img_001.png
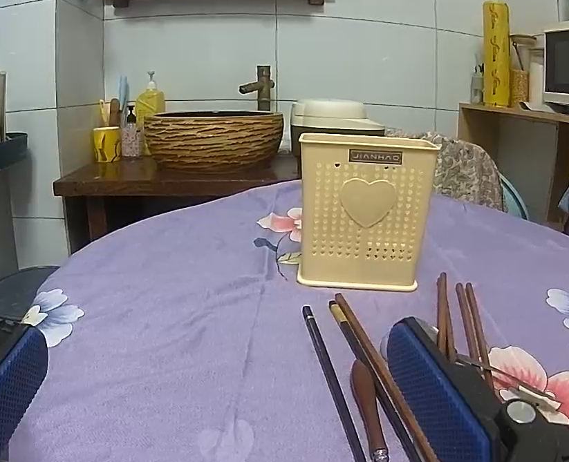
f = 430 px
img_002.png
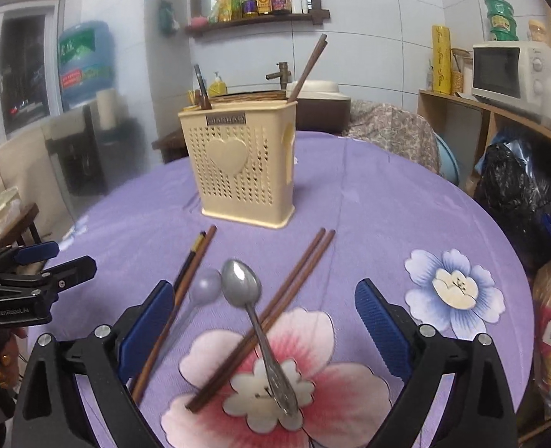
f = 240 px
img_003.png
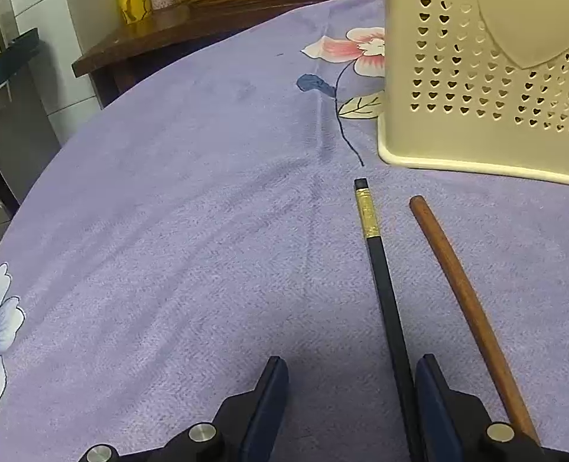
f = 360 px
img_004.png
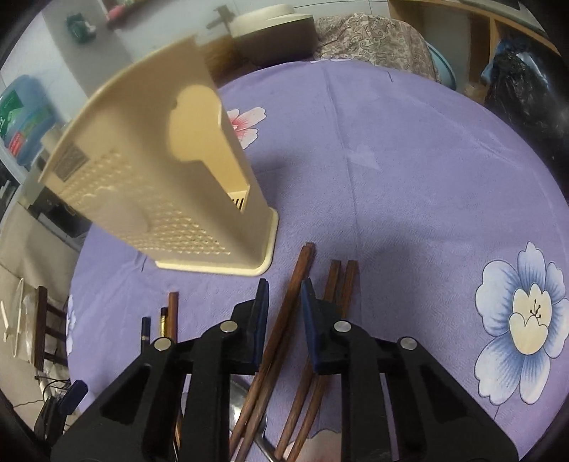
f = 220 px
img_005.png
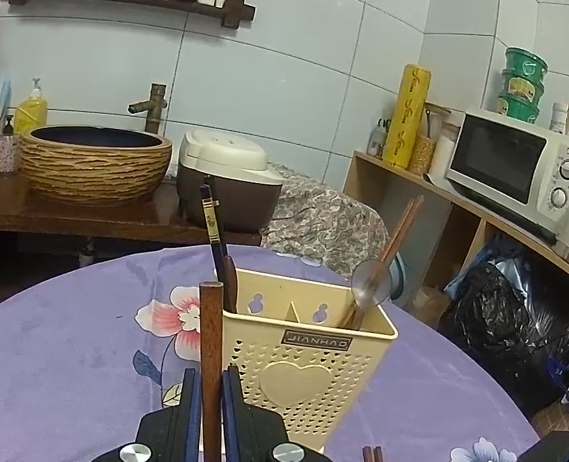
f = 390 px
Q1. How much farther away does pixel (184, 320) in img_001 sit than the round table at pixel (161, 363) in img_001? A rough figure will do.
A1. 6 cm.

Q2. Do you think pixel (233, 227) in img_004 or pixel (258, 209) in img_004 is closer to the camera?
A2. Pixel (233, 227) in img_004.

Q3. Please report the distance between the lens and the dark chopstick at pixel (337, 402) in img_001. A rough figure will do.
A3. 28 cm.

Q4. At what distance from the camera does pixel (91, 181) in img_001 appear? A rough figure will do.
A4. 94 cm.

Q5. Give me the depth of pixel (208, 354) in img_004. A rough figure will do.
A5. 6 cm.

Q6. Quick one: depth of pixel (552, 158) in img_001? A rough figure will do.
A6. 118 cm.

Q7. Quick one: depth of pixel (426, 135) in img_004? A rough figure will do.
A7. 19 cm.

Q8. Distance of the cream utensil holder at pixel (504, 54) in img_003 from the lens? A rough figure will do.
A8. 13 cm.

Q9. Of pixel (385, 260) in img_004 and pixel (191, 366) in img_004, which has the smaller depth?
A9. Pixel (191, 366) in img_004.

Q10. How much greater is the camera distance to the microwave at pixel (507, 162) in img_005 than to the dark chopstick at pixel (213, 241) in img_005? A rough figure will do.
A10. 67 cm.

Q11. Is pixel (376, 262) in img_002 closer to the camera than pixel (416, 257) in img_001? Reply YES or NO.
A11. YES.

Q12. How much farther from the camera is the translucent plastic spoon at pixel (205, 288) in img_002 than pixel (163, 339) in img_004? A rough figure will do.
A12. 15 cm.

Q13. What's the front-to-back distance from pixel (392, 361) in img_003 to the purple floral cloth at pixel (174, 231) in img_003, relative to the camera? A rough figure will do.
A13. 6 cm.

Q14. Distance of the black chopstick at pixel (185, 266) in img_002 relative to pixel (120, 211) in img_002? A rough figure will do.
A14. 23 cm.

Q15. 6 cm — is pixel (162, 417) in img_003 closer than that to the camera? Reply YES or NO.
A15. NO.

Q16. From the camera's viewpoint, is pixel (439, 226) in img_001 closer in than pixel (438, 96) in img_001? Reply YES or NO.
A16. YES.

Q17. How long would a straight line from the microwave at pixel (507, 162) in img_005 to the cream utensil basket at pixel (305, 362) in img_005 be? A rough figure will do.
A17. 95 cm.

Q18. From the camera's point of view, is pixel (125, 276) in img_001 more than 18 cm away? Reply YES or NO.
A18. YES.

